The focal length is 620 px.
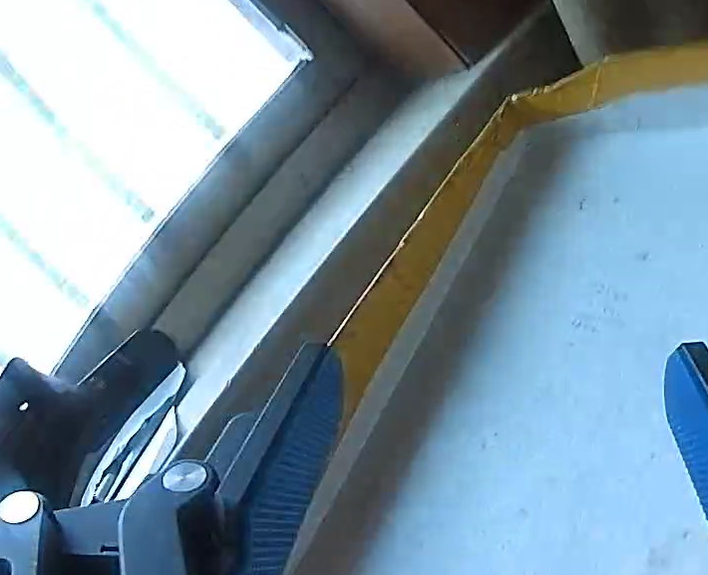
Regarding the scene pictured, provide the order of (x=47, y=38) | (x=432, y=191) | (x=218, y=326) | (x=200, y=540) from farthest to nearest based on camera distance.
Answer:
(x=47, y=38) → (x=218, y=326) → (x=432, y=191) → (x=200, y=540)

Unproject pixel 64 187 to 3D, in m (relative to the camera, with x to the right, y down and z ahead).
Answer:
(-0.265, -0.076, 0.504)

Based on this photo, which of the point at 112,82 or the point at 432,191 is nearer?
the point at 432,191

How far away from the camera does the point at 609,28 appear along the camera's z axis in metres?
0.28

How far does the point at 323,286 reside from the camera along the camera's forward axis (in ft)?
1.02

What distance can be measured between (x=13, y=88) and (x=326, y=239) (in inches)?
13.98

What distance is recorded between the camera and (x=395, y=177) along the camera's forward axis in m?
0.31

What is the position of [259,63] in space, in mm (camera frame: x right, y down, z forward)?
(-85, -183, 490)

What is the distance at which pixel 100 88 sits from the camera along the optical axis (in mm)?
493

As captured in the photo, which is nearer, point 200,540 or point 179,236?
point 200,540

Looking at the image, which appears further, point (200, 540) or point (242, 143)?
point (242, 143)

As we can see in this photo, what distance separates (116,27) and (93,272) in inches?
8.42

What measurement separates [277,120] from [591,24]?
0.23 meters

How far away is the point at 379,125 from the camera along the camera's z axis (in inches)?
16.37

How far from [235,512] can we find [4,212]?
519 mm

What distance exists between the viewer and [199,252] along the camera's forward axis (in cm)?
41.5

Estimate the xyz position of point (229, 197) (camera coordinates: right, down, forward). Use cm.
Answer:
(-8.7, -5.9, 41.8)

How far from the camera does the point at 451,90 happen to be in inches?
13.23

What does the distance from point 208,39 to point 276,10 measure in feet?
0.37

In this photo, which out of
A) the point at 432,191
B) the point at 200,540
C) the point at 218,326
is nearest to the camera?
the point at 200,540

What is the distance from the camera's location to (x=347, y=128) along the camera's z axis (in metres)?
0.42

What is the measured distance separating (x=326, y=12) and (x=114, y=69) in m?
0.21

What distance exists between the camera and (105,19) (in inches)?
18.82
